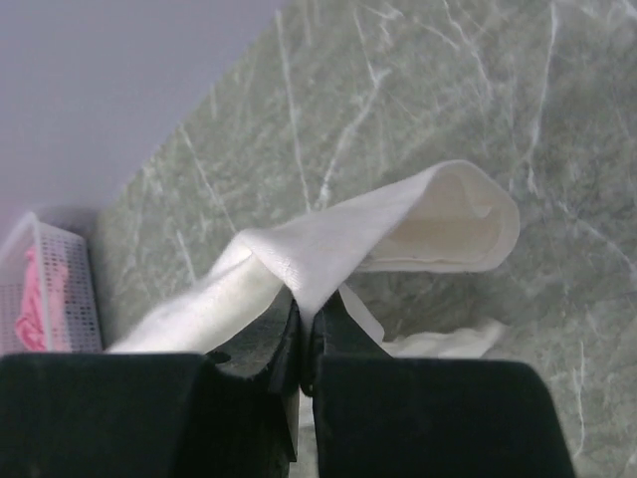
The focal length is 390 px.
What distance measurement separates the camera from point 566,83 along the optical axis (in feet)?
1.04

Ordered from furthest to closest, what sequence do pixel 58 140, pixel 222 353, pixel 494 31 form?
pixel 58 140 > pixel 494 31 > pixel 222 353

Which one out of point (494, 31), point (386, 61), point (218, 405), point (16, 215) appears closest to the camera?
point (218, 405)

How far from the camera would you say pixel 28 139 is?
58.9 centimetres

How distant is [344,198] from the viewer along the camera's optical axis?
439 mm

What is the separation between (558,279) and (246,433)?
32.7cm

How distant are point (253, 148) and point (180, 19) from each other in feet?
0.61

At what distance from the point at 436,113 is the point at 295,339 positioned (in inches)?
13.78

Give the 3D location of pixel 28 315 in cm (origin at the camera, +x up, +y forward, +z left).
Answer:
(-14.8, 73.9, 57.0)

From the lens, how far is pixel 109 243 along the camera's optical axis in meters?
0.75

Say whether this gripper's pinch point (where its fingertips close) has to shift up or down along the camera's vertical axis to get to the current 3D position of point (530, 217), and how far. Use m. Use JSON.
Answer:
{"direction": "up", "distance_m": 0.035}

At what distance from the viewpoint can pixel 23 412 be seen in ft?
0.10

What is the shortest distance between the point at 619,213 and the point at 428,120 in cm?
18.2

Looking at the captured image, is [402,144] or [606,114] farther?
[402,144]

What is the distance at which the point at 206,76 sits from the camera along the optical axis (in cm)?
58.9

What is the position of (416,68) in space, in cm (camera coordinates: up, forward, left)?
(17.4, 40.0, -9.3)

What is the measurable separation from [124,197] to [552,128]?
0.70 m

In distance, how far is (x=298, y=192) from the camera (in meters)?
0.48

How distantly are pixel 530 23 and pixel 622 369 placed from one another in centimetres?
29.2

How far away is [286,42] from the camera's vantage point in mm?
514

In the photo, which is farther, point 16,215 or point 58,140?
point 16,215

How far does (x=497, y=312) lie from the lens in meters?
0.34

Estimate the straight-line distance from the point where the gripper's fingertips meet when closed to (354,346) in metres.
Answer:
0.07

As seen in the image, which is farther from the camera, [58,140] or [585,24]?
[58,140]

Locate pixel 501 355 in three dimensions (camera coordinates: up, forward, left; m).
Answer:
(-0.100, 0.331, -0.149)

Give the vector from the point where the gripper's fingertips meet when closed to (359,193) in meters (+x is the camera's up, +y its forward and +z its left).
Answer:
(0.066, 0.278, -0.042)

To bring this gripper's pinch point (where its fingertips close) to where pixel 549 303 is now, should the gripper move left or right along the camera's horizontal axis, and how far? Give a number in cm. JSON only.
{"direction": "right", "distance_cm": 18.6}
